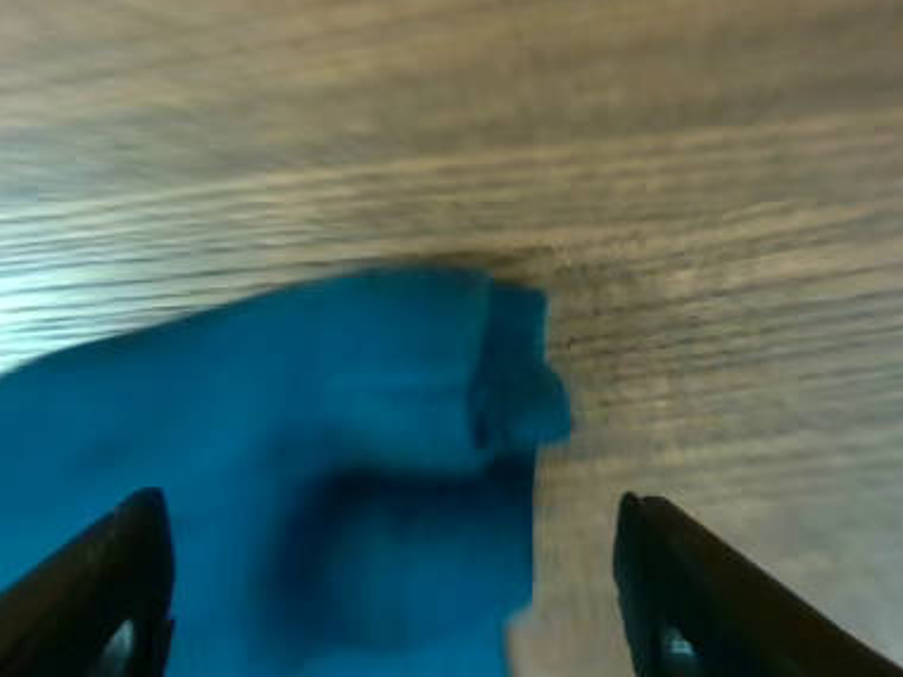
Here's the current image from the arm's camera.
> What's the straight-line gap from fingertip to the cloth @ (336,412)?
About 0.036 meters
